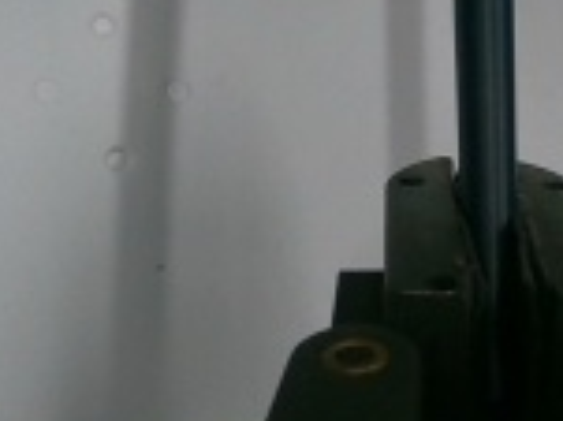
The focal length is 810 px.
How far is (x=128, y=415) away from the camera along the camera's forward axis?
0.385 ft

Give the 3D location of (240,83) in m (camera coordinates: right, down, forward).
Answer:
(-0.006, -0.021, 0.137)

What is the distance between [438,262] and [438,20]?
8.5cm

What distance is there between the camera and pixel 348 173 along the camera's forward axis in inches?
5.46

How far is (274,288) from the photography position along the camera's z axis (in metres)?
0.129

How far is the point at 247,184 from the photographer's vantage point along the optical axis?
0.433 ft

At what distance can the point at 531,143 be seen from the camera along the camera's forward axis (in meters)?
0.153

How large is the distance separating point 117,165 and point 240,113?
2.2 centimetres

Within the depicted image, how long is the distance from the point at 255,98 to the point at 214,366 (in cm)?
4.4

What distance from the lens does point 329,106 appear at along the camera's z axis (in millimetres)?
141

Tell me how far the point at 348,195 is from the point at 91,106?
0.043 m

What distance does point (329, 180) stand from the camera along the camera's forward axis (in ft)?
0.450

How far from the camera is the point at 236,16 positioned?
140 millimetres

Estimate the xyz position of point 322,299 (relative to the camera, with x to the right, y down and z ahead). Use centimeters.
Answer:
(0.7, 1.4, 13.1)

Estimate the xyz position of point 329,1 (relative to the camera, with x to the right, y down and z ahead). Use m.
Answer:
(0.009, -0.038, 0.147)

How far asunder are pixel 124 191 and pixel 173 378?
2.9 centimetres

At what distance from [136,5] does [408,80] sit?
1.93 inches

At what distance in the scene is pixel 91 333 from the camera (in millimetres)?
119
